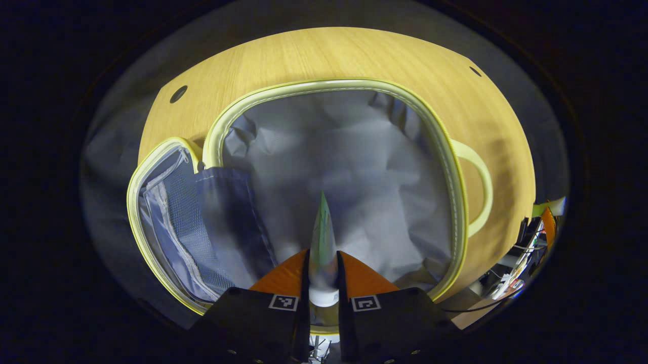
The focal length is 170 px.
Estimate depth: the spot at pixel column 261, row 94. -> Approx. 12.7 cm.
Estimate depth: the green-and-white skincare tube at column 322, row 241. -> Approx. 12.0 cm.
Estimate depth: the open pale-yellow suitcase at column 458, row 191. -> Approx. 11.7 cm.
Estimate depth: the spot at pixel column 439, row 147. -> Approx. 12.5 cm.
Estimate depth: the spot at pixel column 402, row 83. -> Approx. 19.5 cm.
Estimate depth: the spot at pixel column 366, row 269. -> Approx. 10.3 cm.
